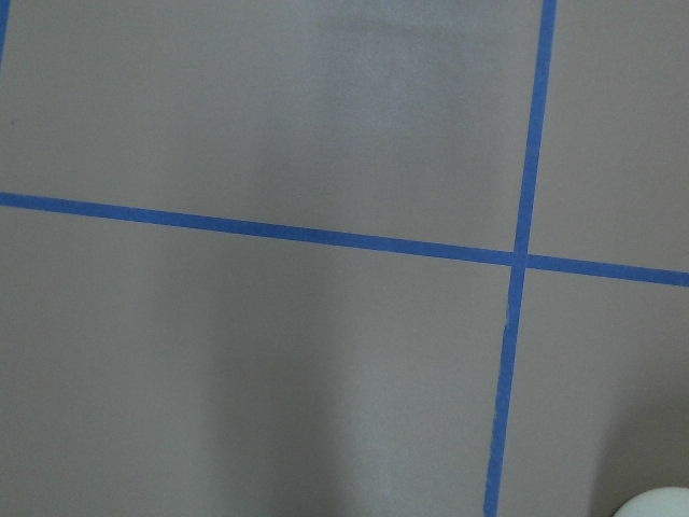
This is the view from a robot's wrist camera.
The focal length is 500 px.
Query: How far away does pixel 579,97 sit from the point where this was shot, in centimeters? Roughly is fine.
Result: 35 centimeters.
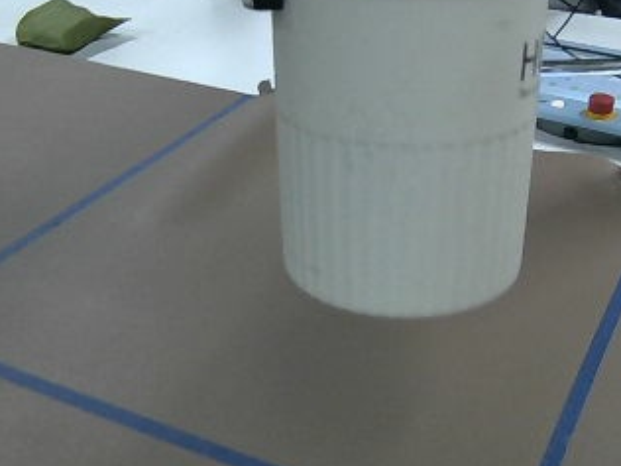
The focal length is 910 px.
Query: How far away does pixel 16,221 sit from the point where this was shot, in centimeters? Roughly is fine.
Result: 69 centimeters.
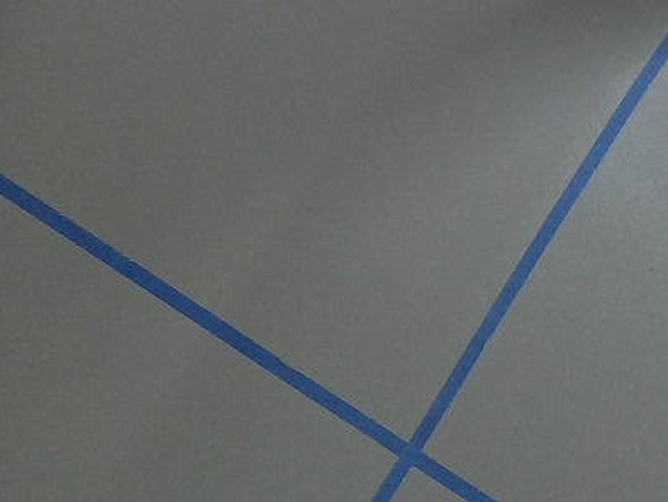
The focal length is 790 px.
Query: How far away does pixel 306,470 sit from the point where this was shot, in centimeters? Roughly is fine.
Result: 49 centimeters.
